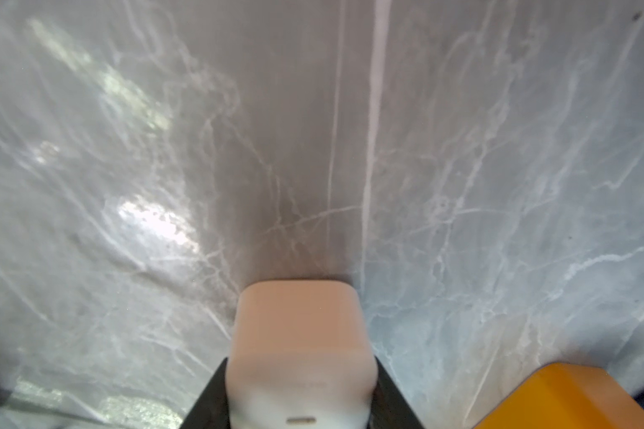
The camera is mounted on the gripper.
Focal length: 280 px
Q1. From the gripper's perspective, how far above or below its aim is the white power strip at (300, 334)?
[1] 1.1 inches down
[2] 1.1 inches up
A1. 2

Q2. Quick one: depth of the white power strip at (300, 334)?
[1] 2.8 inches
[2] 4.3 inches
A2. 1

